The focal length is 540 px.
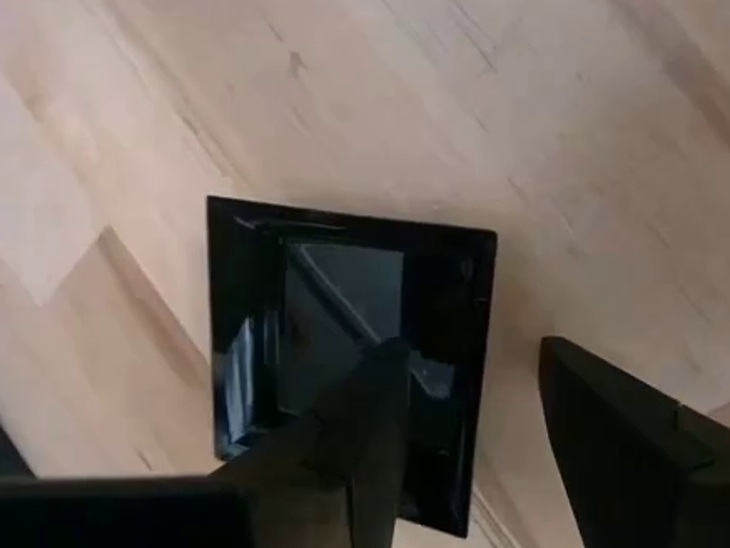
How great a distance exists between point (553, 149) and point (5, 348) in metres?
0.179

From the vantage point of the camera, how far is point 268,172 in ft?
0.424

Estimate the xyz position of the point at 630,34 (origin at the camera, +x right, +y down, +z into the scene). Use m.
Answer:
(0.047, -0.042, 0.089)

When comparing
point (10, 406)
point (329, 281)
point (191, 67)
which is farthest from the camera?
point (10, 406)

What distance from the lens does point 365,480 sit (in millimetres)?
66

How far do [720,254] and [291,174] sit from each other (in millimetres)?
90

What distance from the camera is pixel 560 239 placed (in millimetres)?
102

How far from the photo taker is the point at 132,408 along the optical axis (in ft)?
0.544

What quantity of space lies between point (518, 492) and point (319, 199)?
7.8 centimetres

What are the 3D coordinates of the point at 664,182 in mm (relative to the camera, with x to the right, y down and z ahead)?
(54, -16, 91)

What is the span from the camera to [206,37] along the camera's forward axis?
0.130m

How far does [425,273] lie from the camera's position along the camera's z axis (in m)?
0.104

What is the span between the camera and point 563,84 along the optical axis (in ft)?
0.314

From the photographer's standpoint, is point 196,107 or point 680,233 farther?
point 196,107

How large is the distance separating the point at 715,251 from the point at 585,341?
2.9cm

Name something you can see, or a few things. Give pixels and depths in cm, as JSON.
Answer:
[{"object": "square black plate", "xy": [338, 339], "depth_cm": 11.5}, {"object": "worktop", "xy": [689, 147], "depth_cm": 8.8}]

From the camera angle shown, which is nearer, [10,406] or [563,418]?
[563,418]

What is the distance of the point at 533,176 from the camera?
10.1 cm
